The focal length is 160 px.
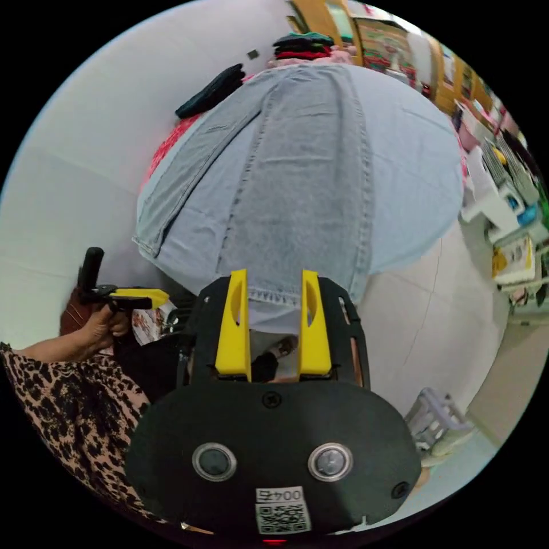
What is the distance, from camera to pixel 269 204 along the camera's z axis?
0.28m

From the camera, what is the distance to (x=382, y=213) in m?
0.22

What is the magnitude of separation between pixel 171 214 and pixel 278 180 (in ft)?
1.08

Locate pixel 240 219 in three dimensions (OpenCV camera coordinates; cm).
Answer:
(-6.8, -12.2, 30.3)

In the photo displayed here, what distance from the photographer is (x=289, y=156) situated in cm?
28.4

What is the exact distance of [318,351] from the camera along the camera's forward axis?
6.7 cm

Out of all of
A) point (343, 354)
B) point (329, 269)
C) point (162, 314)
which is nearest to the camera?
point (343, 354)

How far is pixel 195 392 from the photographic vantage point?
0.04 metres

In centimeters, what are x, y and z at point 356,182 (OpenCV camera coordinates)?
(15.0, -17.6, 23.6)

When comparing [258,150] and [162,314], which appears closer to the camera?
[258,150]

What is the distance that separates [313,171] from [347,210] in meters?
0.11

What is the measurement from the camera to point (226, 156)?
0.35 meters

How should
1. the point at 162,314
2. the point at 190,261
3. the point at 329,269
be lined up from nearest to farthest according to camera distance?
the point at 329,269, the point at 190,261, the point at 162,314

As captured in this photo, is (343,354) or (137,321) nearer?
(343,354)

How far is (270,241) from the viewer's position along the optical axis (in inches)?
11.02

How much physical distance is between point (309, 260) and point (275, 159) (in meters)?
0.24

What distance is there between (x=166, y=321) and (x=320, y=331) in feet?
3.32

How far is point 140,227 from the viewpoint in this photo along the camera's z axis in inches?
18.48

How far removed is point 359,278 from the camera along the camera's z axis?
0.24 metres

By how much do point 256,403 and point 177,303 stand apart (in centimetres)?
111.5

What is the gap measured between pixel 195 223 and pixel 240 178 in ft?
0.51

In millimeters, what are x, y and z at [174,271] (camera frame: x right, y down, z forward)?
(-262, -21, 371)
